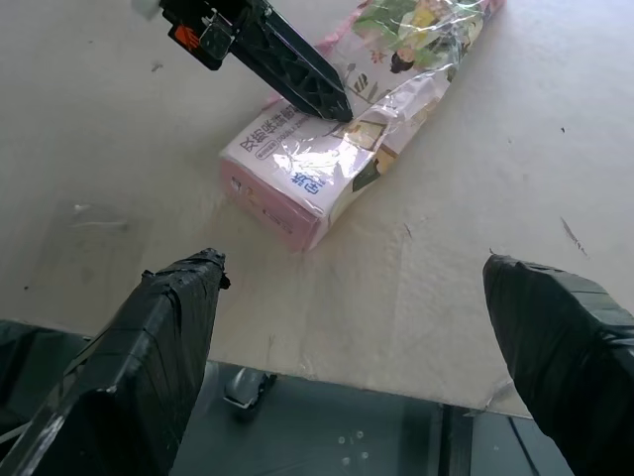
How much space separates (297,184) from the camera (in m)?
0.191

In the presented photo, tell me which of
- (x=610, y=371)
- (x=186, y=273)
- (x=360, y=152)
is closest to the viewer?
(x=610, y=371)

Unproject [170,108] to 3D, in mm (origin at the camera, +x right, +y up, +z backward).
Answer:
(-87, 80, -241)

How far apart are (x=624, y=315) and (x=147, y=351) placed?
79 mm

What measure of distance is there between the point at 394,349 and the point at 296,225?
8.0 cm

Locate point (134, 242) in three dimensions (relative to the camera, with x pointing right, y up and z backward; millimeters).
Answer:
(-96, -3, -210)

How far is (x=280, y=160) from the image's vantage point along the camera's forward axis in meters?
0.196

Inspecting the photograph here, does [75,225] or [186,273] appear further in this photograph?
[75,225]

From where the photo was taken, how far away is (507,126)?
254 mm

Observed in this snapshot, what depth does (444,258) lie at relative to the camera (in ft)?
0.720

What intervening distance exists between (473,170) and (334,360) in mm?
143

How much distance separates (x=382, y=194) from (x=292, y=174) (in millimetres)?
62

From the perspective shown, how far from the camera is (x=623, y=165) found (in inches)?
10.04

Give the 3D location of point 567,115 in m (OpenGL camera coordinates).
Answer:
(0.175, 0.084, -0.264)

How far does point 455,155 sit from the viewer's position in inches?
9.52

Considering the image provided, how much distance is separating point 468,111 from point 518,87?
0.047 meters

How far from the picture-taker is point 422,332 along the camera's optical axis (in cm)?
20.3

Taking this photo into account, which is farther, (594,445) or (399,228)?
(399,228)

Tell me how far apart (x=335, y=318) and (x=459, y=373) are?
0.069 meters

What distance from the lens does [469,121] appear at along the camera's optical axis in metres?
0.251

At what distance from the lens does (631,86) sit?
10.96 inches

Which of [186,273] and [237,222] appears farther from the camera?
[237,222]

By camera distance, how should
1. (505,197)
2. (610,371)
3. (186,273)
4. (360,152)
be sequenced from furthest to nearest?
(505,197) > (360,152) > (186,273) > (610,371)
